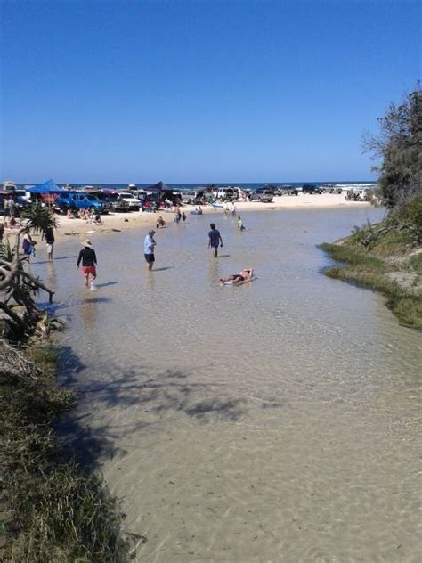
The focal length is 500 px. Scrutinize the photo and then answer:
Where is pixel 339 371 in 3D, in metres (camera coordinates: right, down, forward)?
(2.24, 1.56, 8.68)

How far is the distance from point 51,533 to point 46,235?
14.9m

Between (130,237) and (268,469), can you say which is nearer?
(268,469)

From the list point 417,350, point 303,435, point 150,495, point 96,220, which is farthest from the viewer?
point 96,220

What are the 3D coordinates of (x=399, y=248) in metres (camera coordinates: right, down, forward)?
(7.57, -1.34, 20.00)

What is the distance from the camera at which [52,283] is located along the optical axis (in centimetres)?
1712

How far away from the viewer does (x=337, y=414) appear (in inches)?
275

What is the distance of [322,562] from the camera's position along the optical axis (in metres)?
4.29

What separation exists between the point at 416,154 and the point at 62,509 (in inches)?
948

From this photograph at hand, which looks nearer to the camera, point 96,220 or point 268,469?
point 268,469

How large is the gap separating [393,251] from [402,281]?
473 centimetres

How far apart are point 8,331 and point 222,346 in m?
4.03

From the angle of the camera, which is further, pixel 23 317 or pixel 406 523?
pixel 23 317

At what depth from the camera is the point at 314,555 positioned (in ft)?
14.4

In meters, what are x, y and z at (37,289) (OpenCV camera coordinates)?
(-3.67, 0.18, 10.54)

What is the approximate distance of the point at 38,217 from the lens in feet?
39.1

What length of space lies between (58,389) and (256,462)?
3255 millimetres

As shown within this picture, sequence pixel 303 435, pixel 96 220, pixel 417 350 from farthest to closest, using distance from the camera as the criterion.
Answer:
pixel 96 220 > pixel 417 350 > pixel 303 435

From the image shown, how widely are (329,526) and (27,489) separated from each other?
9.28ft

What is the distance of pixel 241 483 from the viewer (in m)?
5.40

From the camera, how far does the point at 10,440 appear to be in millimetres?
5023

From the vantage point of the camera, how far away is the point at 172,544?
4492 millimetres

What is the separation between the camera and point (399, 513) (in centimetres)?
490
